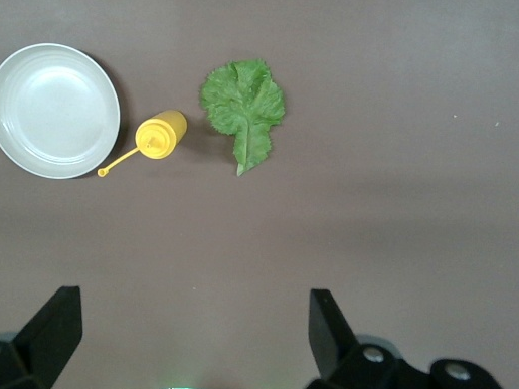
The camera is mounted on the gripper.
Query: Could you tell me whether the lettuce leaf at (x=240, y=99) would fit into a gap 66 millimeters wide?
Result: no
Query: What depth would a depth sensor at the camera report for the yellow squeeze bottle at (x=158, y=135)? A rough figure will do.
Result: about 437 millimeters
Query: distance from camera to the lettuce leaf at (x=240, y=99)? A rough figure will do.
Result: about 565 millimeters
